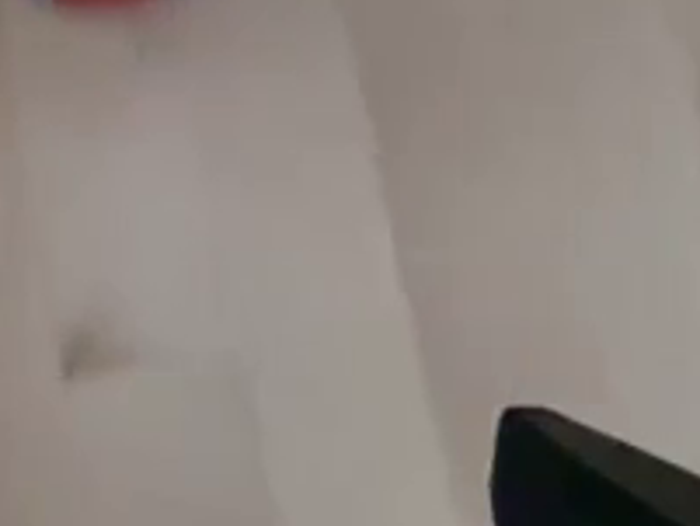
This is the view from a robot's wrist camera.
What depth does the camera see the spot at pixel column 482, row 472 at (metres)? 0.311 metres
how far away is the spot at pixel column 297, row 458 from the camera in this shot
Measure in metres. 0.299 metres
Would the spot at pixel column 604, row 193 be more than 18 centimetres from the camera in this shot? yes
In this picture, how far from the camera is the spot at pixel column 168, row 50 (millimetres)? 313 millimetres
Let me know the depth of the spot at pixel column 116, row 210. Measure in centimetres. 30.0 centimetres
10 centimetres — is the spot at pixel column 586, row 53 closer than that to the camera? no
